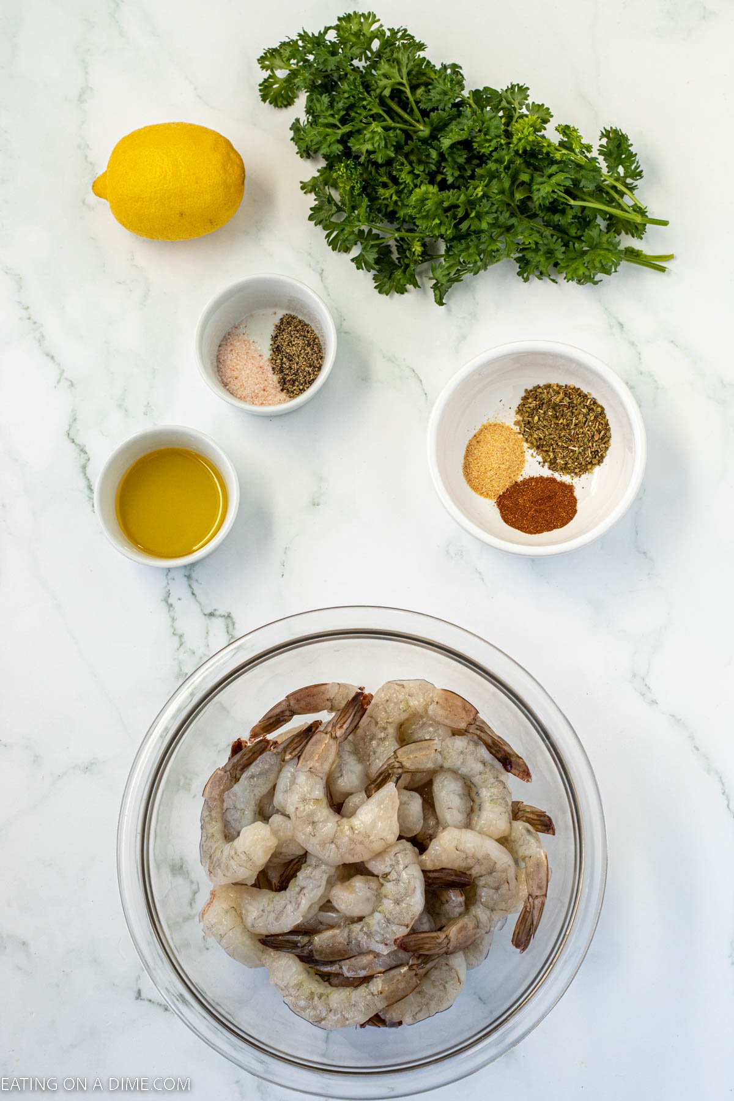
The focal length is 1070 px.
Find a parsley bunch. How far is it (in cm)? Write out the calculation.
Position in the image: (447, 167)
Edge pixels: (262, 82), (662, 266)
Size in pixels = sqrt((662 - 262)^2 + (266 - 82)^2) = 440 px
True size: about 23.1 cm
Distance from the camera = focal length * true size / size in pixels = 1070 * 23.1 / 440 = 56.2 cm
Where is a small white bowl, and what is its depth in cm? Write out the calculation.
Position in the image: (501, 402)
Edge pixels: (441, 393), (635, 495)
Size in pixels = sqrt((635 - 441)^2 + (495 - 393)^2) = 219 px
True size: about 12.0 cm
Distance from the camera = focal length * true size / size in pixels = 1070 * 12.0 / 219 = 58.6 cm
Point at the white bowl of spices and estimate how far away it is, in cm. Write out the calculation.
Position in the image: (536, 448)
Edge pixels: (428, 426), (644, 468)
Size in pixels = sqrt((644 - 428)^2 + (468 - 426)^2) = 220 px
True size: about 12.2 cm
Distance from the camera = focal length * true size / size in pixels = 1070 * 12.2 / 220 = 59.3 cm
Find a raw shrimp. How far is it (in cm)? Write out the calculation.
Position in the image: (433, 709)
Edge pixels: (366, 714), (524, 762)
Size in pixels = sqrt((524 - 366)^2 + (762 - 714)^2) = 165 px
True size: about 7.9 cm
Distance from the camera = focal length * true size / size in pixels = 1070 * 7.9 / 165 = 51.2 cm
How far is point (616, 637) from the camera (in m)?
0.597
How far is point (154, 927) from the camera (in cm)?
52.8
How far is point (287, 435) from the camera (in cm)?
60.1
